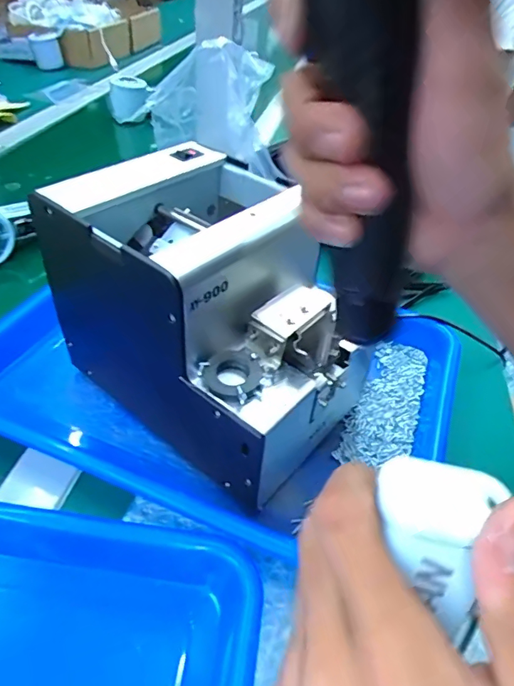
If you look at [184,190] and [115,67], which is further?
[115,67]

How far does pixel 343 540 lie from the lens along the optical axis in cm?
13.2

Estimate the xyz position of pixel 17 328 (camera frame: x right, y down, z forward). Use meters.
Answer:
(-0.184, -0.011, 0.364)

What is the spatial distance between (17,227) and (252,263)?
1.108ft

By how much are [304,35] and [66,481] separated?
0.877 ft

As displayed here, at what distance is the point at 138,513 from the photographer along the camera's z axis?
28.0cm

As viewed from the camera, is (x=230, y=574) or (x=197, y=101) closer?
(x=230, y=574)

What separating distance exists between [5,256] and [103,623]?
369 mm

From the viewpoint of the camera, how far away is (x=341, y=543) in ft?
0.43

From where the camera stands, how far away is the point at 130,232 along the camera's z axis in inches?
11.28

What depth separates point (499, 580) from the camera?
4.65 inches

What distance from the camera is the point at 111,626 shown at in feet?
0.79

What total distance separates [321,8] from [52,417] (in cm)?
27.8

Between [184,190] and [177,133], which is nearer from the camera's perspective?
[184,190]

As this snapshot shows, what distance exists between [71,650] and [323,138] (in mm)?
269

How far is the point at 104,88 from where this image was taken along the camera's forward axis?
88.8 centimetres

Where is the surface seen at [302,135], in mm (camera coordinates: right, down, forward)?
(16, -73, 167)

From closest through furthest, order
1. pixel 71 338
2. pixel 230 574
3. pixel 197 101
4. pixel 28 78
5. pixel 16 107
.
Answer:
pixel 230 574 → pixel 71 338 → pixel 197 101 → pixel 16 107 → pixel 28 78

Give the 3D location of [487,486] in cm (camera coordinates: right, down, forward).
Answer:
(7.1, 4.5, 14.7)

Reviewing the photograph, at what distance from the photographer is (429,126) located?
0.523 ft

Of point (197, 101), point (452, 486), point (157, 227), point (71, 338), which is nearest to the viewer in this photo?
point (452, 486)

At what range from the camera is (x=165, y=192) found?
0.29 metres
